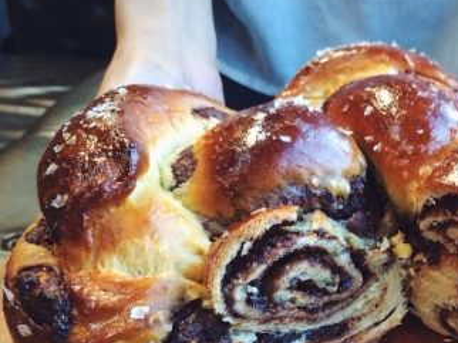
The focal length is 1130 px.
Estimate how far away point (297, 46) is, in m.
0.693
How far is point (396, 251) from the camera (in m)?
0.533
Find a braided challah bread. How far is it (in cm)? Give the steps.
Pixel: (198, 254)
Edges: (7, 288), (383, 222)
Size in pixels = √((383 − 7)² + (288 − 222)²) = 382 px
Actual size ≈ 17.0 cm
Depth = focal length × actual size / size in pixels = 1130 × 17.0 / 382 = 50.3 cm
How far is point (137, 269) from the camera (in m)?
0.492
